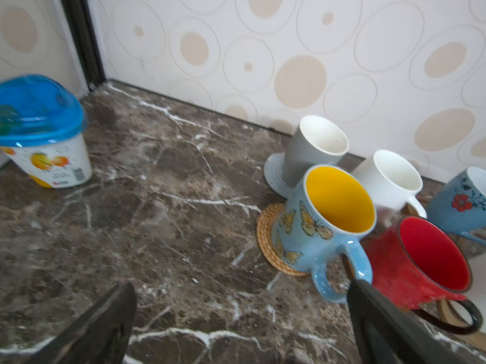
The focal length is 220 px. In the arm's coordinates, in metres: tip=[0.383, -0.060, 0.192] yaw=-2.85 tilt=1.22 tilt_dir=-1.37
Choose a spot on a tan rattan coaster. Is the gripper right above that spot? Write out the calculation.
Tan rattan coaster: pixel (266, 243)
Where the gripper would land: (197, 348)
Gap right in the picture ~ 0.082 m
Gap up in the picture ~ 0.113 m
Picture right, in the arm's axes = (cos(yaw), sin(yaw)) = (cos(-2.85), sin(-2.85)) = (-0.958, -0.287)
Picture up, in the arm's axes = (-sin(yaw), cos(yaw)) = (0.287, -0.958)
Move = gap right * picture right + gap up * picture up = 0.082 * (-0.958, -0.287) + 0.113 * (0.287, -0.958) = (-0.046, -0.132) m
Target = tip + move = (0.383, -0.060) + (-0.046, -0.132) = (0.337, -0.192) m
Length of the move = sqrt((-0.046)**2 + (-0.132)**2) = 0.140 m
Lined up (within 0.02 m)? 0.140 >= 0.02, so no
